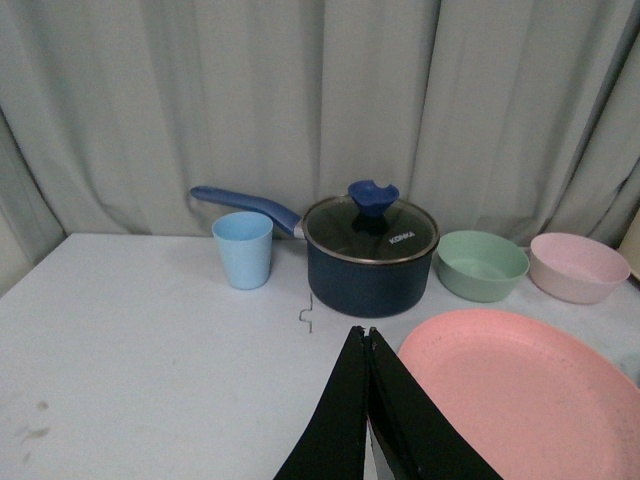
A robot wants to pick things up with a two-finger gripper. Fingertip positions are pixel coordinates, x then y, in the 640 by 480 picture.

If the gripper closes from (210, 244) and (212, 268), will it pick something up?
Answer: No

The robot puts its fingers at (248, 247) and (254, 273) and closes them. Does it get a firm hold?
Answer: Yes

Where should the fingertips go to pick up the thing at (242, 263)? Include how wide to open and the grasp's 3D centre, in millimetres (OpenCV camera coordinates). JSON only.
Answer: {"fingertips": [[217, 265], [282, 250]], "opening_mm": 82, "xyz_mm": [-86, 15, 496]}

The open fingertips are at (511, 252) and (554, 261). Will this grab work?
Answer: No

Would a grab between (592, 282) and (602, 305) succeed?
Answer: Yes

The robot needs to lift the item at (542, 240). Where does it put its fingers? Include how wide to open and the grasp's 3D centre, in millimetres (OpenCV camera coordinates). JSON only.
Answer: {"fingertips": [[595, 268], [636, 276]], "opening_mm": 48, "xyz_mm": [399, 36, 533]}

